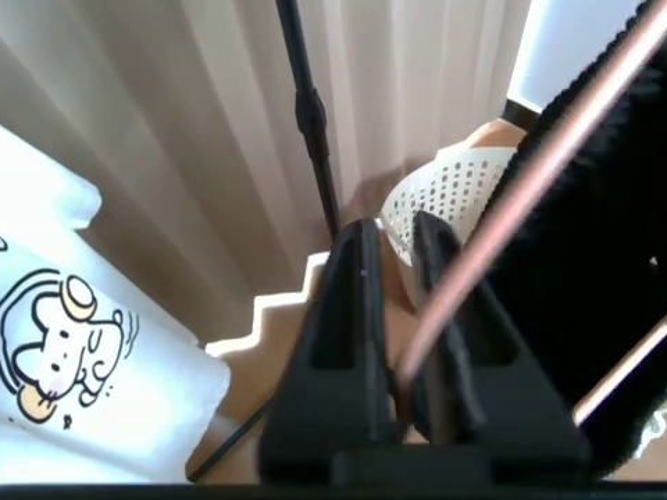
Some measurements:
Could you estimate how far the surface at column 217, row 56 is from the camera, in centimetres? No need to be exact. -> About 70 centimetres.
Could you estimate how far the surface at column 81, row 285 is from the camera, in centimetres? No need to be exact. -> About 54 centimetres.
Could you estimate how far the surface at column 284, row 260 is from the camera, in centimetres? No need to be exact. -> About 120 centimetres.
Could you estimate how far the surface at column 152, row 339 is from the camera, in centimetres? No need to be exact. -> About 66 centimetres.
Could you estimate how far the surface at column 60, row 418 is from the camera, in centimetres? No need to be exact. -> About 50 centimetres.
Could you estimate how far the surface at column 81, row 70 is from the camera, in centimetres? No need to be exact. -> About 61 centimetres.
